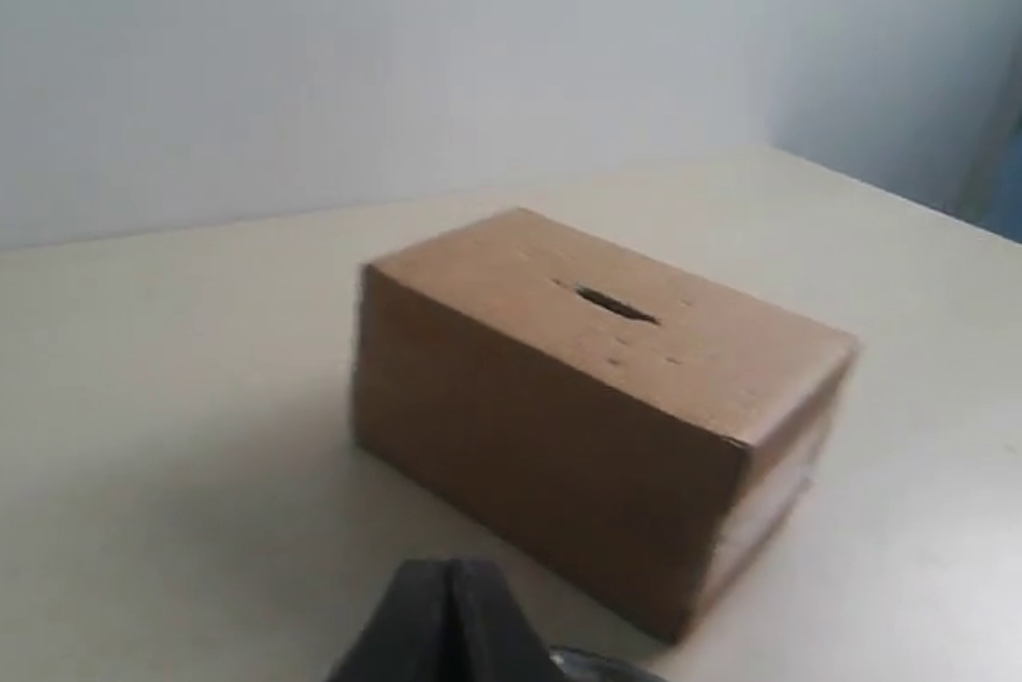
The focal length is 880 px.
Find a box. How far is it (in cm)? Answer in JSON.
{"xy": [618, 410], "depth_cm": 34.9}
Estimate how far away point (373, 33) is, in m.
0.687
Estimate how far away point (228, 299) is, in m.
0.593
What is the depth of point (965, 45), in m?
1.210
